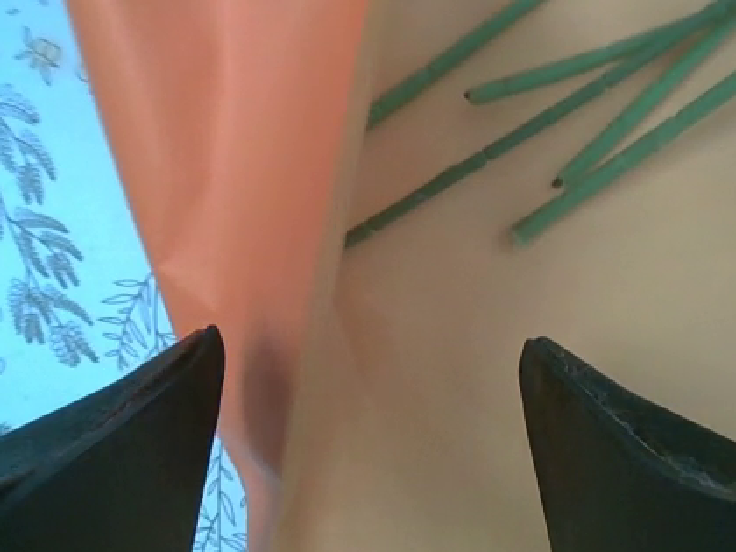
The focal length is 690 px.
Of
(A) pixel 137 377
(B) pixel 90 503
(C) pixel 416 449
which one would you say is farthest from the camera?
(C) pixel 416 449

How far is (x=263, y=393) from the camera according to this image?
178 mm

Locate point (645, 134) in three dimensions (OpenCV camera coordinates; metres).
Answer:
(0.077, -0.039, 0.187)

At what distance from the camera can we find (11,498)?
66 mm

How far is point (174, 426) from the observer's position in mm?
115

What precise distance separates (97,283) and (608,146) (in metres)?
0.149

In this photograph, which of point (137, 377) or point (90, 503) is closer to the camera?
point (90, 503)

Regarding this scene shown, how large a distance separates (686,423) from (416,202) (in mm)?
108

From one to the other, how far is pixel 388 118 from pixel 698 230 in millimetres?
91

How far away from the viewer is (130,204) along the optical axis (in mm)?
198

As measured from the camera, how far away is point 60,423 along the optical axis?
0.095 m

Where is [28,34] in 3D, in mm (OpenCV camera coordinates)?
(-102, -73, 206)

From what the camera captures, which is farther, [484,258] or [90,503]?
[484,258]

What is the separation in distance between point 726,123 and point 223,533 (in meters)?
0.178

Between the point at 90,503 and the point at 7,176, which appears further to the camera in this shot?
the point at 7,176

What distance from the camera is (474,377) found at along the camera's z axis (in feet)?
0.611

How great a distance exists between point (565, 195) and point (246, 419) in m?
0.104

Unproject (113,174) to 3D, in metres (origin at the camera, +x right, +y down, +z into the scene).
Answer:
(-0.074, -0.029, 0.200)

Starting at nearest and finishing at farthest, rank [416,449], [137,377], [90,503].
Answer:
[90,503] < [137,377] < [416,449]

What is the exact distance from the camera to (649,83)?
190 mm

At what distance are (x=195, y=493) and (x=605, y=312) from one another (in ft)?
0.379

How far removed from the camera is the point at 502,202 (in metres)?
0.190

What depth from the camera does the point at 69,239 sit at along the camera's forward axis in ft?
0.653
